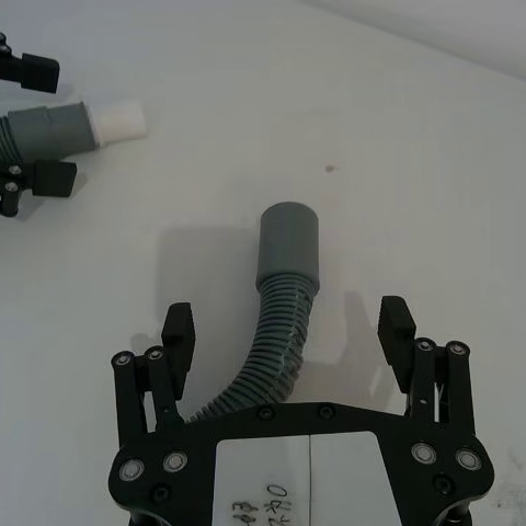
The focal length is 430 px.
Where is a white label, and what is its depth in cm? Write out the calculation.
Position in the image: (305, 469)
Endpoints: (215, 478), (388, 478)
Apparent size = 388 − 215 = 173 px
Real size ≈ 4.0 cm
Distance = focal length × real size / apparent size = 430 × 4.0 / 173 = 9.9 cm
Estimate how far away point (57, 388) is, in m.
0.171
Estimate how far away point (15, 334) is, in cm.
18.0
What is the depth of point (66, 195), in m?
0.207
